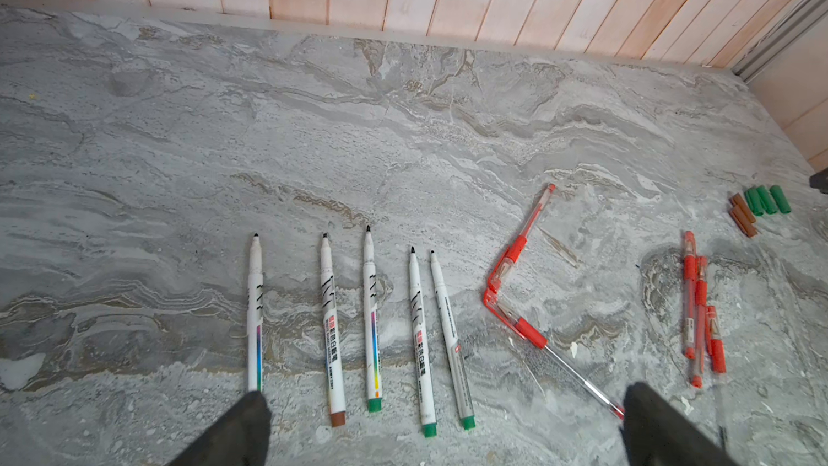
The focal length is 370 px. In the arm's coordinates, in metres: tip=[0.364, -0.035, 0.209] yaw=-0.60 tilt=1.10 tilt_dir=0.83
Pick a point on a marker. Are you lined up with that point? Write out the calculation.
Marker: pixel (465, 407)
Spot straight below the gripper: (360, 450)
Error right in the picture ≈ 0.072 m
Error up in the picture ≈ 0.025 m
Picture right, in the arm's axes = (cos(yaw), sin(yaw)) = (cos(-0.60), sin(-0.60)) = (0.825, -0.565)
Picture up, in the arm's axes = (-sin(yaw), cos(yaw)) = (0.565, 0.825)
Move = error right × picture right + error up × picture up = 0.072 × (0.825, -0.565) + 0.025 × (0.565, 0.825) = (0.074, -0.020) m
Target = tip + move = (0.364, -0.035) + (0.074, -0.020) = (0.438, -0.055) m
Length of the move = √(0.074² + (-0.020)²) = 0.077 m
Lined up (within 0.02 m)? 0.077 ≥ 0.02, so no
